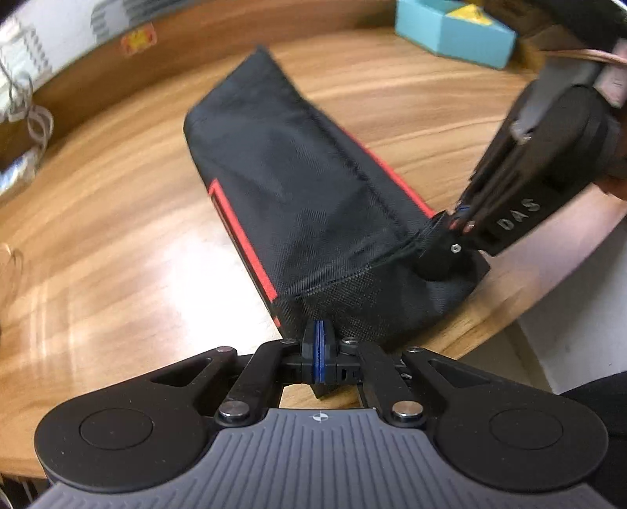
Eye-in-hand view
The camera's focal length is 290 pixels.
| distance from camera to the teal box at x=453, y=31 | 362 mm |
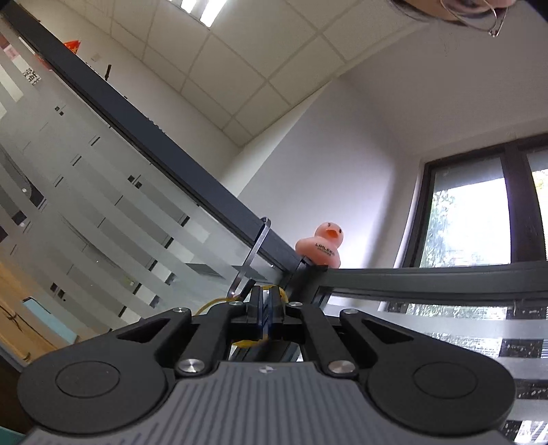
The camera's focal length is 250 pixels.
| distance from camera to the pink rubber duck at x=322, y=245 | 242 mm |
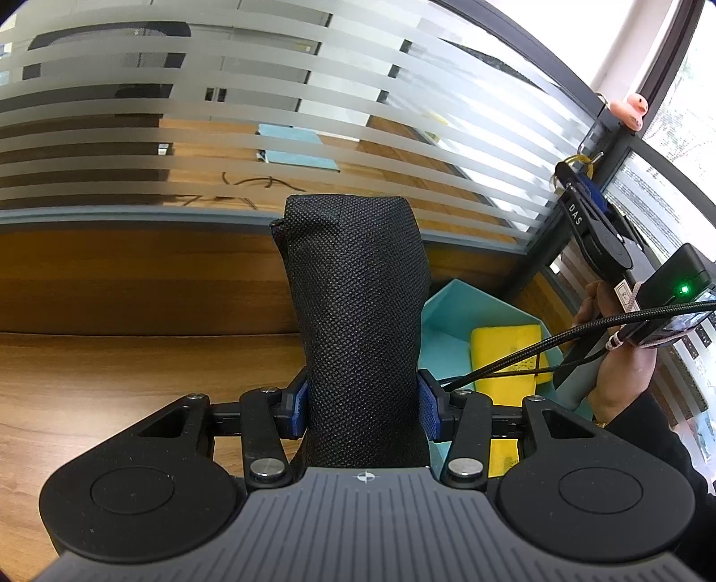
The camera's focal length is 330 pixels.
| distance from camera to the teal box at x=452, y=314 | 465 mm |
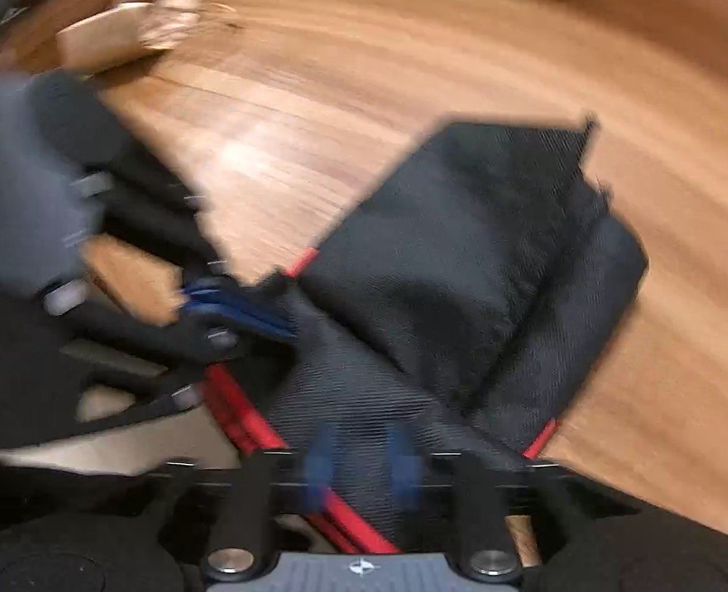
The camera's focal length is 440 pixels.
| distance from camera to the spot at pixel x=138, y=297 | 299 mm |
